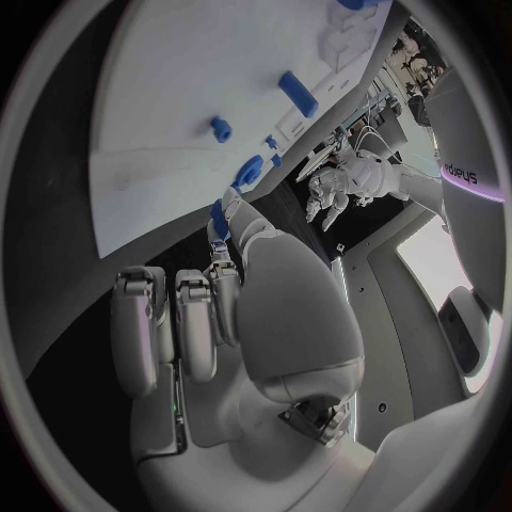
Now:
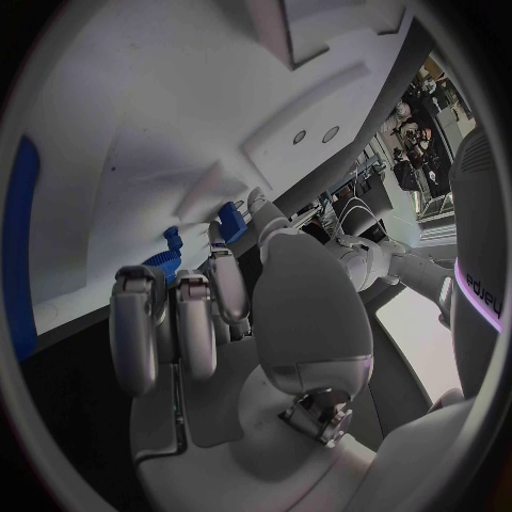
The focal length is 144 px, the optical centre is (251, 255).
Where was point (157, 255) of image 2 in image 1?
[253, 157]
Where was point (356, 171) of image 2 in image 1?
[369, 105]
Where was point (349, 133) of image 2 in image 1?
[355, 80]
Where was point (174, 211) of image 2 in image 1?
[276, 124]
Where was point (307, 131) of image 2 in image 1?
[334, 85]
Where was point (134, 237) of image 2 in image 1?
[257, 136]
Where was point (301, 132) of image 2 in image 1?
[331, 86]
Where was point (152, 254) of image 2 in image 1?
[251, 156]
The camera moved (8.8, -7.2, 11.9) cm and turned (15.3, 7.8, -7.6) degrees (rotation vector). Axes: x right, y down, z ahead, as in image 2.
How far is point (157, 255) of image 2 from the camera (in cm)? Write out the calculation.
In image 1: (253, 157)
Lens distortion: too large to triangulate
Depth ≈ 13.8 cm
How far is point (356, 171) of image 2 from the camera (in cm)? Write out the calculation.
In image 1: (369, 105)
Lens distortion: too large to triangulate
Depth ≈ 97.3 cm
